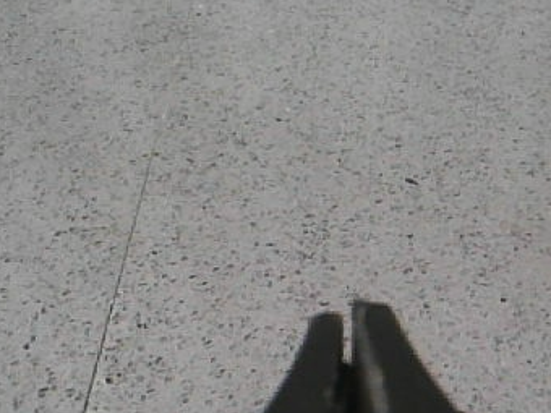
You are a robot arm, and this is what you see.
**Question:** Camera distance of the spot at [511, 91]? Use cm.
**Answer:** 40.2

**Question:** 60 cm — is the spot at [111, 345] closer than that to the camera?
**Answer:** Yes

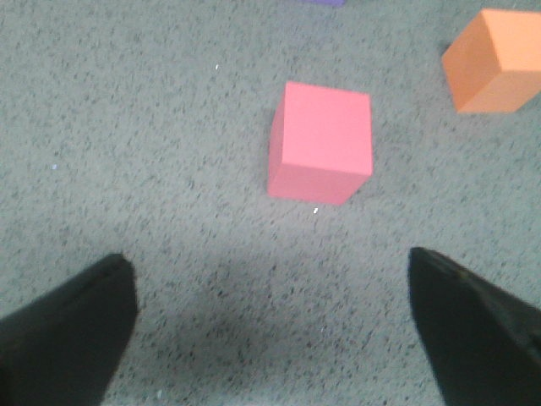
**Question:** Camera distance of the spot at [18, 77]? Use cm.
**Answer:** 31.2

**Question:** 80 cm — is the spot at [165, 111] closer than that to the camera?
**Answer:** Yes

